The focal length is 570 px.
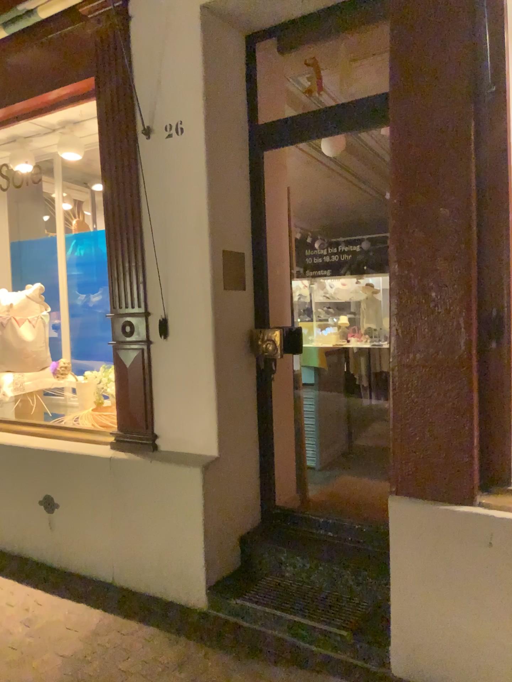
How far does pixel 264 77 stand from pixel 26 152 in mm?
2049

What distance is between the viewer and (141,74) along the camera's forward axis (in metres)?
2.95

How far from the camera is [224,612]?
262cm

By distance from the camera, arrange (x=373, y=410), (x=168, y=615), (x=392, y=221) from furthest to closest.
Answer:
1. (x=373, y=410)
2. (x=168, y=615)
3. (x=392, y=221)

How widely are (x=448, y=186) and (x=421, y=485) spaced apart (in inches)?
43.7

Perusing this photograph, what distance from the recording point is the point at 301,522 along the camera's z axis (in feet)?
10.0

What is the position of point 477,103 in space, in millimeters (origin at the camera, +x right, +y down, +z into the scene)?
(800, -827, 2051)

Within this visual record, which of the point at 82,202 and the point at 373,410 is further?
the point at 373,410

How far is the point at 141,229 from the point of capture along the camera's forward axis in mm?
3023

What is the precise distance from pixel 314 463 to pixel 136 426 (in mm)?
1622

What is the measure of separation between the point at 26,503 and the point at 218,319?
1.73 metres

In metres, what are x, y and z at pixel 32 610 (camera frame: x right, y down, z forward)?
(-1.08, 1.35, 2.77)

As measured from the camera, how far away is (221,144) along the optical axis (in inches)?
113

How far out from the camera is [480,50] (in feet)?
6.66

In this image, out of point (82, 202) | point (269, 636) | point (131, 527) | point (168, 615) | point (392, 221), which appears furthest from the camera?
point (82, 202)

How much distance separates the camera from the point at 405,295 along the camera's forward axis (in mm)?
2164

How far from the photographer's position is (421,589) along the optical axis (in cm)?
212

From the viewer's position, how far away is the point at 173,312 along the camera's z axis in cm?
292

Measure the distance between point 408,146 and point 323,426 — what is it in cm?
297

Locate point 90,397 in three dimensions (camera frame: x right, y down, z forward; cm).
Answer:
(-110, 43, 383)

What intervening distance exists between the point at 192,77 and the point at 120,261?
3.34ft

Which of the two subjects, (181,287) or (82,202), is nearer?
(181,287)

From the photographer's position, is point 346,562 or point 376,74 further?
point 376,74
